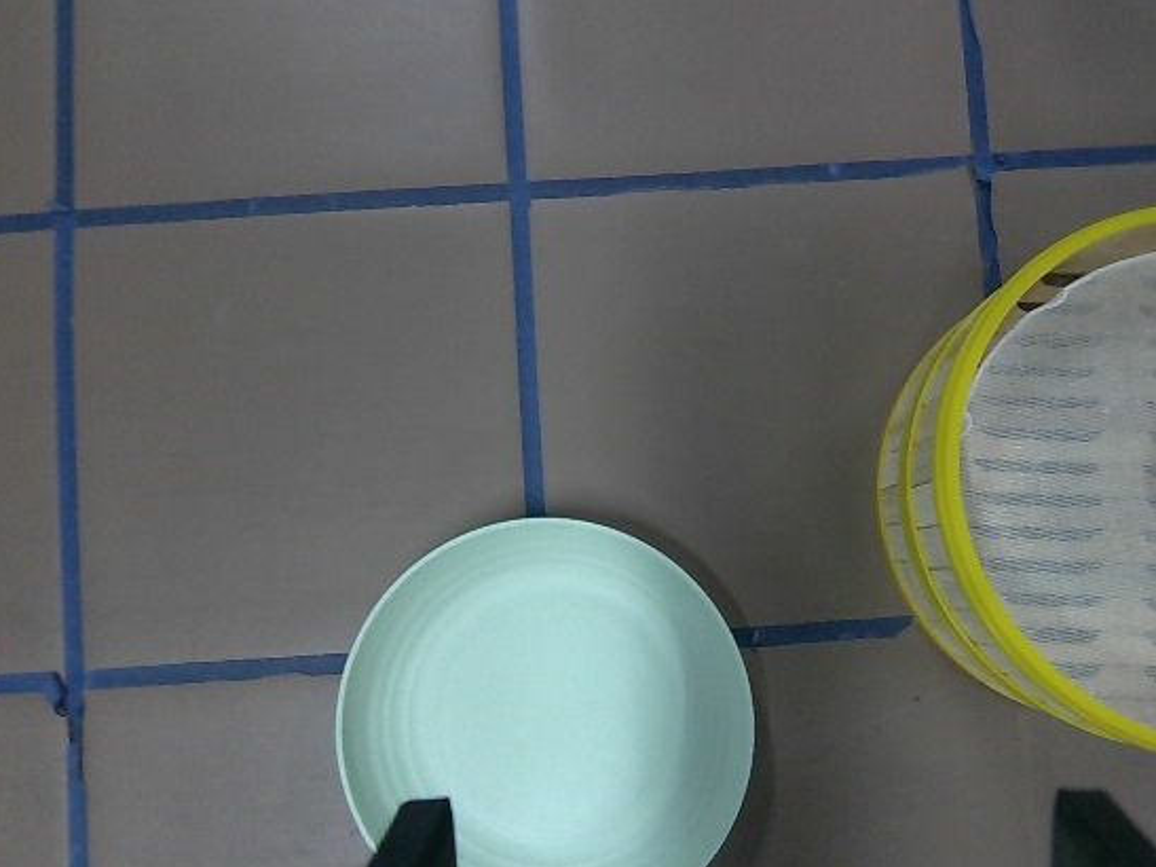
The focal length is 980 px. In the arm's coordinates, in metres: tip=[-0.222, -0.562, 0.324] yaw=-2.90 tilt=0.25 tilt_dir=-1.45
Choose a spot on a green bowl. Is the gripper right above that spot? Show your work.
Green bowl: at (546, 677)
Going straight down, the gripper lands at: (685, 673)
Error right in the image ≈ -0.070 m
Error up in the image ≈ 0.000 m
Image right, in the arm's axes = (cos(yaw), sin(yaw)) = (cos(-2.90), sin(-2.90)) = (-0.971, -0.239)
Image up, in the arm's axes = (-sin(yaw), cos(yaw)) = (0.239, -0.971)
Move = error right * image right + error up * image up = -0.070 * (-0.971, -0.239) + 0.000 * (0.239, -0.971) = (0.068, 0.017) m
New position = tip + move = (-0.222, -0.562) + (0.068, 0.017) = (-0.154, -0.545) m
Distance to move = sqrt(0.068^2 + 0.017^2) = 0.070 m
Lined up (within 0.02 m)? 0.070 >= 0.02, so no
